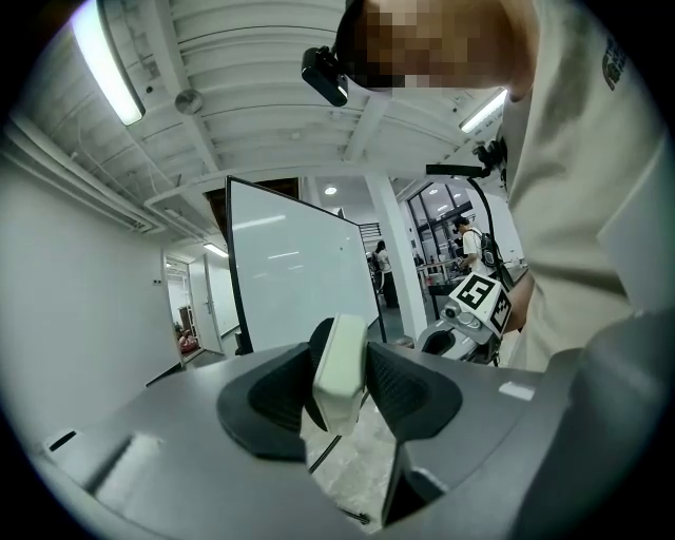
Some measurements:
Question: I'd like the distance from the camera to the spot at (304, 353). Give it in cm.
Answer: around 8 cm

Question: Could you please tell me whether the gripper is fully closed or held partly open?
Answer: The gripper is partly open, with its jaws closed around an object.

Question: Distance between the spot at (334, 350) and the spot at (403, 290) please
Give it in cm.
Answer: around 202 cm

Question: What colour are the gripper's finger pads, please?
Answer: The gripper's finger pads are black.

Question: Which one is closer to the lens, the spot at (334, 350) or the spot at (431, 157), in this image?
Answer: the spot at (334, 350)

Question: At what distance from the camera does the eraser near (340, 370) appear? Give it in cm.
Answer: around 8 cm

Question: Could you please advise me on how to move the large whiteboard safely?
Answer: Please hold it firmly by its frame and move it slowly, keeping it upright so it doesn't tip.

